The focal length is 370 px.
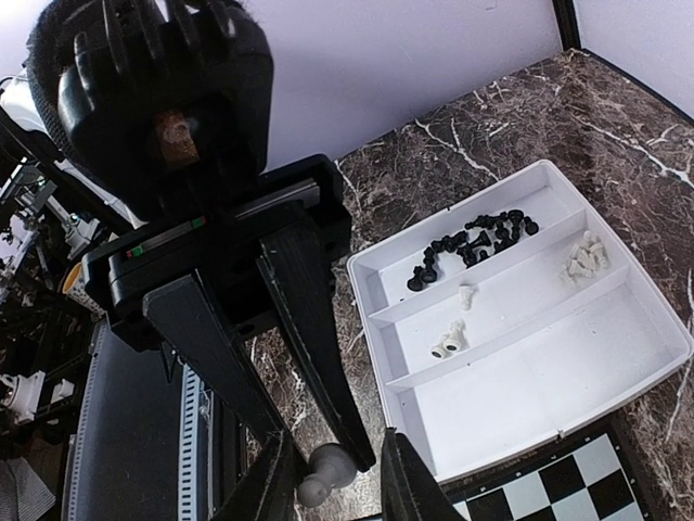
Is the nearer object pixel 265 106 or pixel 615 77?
pixel 265 106

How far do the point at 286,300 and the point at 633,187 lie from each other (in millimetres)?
437

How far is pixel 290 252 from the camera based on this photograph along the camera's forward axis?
0.112m

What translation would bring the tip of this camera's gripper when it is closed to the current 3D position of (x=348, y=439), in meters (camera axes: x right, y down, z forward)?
(0.003, 0.001, 0.009)

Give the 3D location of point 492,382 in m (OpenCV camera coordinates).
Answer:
(0.144, 0.112, 0.312)

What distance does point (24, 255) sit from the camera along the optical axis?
234.0cm

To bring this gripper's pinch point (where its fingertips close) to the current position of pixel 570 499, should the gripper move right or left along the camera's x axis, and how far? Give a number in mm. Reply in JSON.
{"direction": "right", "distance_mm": 182}

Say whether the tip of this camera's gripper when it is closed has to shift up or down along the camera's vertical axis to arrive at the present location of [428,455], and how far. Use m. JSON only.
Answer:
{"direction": "down", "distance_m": 0.125}

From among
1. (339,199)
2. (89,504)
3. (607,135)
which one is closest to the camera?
(339,199)

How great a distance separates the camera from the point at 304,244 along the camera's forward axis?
4.50 inches

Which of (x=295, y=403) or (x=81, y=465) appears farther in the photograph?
(x=81, y=465)

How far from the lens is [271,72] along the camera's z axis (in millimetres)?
61

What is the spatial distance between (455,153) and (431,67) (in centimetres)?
19.4

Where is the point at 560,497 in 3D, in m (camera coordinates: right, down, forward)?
(0.175, 0.185, 0.214)

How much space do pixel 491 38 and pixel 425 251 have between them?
439mm

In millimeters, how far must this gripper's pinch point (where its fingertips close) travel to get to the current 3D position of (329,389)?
19

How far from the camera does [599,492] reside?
0.654ft

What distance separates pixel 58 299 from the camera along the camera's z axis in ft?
8.402

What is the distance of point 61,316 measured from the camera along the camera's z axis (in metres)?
2.518

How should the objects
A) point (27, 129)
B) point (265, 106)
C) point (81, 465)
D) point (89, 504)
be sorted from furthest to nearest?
1. point (81, 465)
2. point (89, 504)
3. point (27, 129)
4. point (265, 106)

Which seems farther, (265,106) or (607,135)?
(607,135)

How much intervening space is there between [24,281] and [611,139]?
3494mm

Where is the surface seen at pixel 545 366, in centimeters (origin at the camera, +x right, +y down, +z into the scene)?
(19.0, 9.5, 29.3)

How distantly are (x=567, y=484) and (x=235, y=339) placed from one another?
11.17 inches

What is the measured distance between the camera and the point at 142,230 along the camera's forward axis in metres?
0.115

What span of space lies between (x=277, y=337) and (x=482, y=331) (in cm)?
26.5

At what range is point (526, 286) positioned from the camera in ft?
1.137
